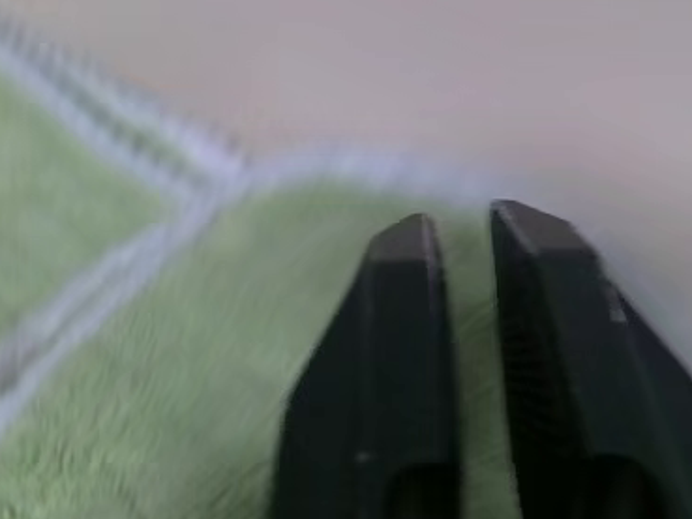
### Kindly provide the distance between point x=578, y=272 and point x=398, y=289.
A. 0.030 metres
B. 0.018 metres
B

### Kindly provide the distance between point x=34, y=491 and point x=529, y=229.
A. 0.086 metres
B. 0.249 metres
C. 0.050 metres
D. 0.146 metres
A

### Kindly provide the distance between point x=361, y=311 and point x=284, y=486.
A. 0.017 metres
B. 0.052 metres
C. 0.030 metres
A

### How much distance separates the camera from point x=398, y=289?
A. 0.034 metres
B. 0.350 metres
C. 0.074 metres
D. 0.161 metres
C

